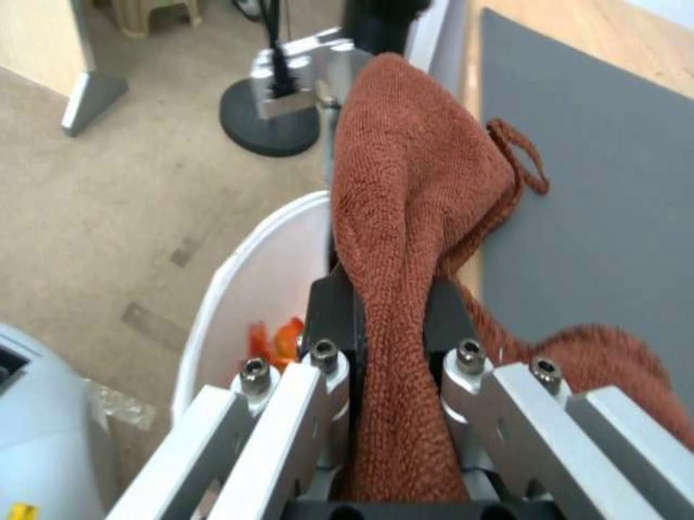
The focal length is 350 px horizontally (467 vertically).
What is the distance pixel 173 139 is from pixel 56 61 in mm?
410

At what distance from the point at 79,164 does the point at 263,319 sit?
1224 mm

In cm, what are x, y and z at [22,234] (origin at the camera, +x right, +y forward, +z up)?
(-91.4, 97.4, 5.8)

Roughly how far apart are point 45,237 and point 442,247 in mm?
1236

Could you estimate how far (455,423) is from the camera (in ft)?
0.301

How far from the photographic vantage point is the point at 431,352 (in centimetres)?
9.8

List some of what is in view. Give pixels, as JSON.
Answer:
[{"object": "mat", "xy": [599, 195]}]

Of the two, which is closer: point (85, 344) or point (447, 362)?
point (447, 362)

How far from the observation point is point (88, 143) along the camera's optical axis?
120.3 cm

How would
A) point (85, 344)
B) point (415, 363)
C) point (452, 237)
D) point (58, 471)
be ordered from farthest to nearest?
point (85, 344), point (58, 471), point (452, 237), point (415, 363)

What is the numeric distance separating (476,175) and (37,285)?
115.2 centimetres

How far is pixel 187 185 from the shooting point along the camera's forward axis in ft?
3.881

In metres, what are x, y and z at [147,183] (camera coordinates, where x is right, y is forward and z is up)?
(-0.663, 1.153, 0.194)

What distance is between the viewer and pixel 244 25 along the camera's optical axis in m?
1.840

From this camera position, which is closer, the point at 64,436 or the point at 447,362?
the point at 447,362

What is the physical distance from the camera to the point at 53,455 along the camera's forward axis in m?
0.537

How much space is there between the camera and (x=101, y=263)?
0.973 m

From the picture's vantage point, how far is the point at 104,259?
3.216ft
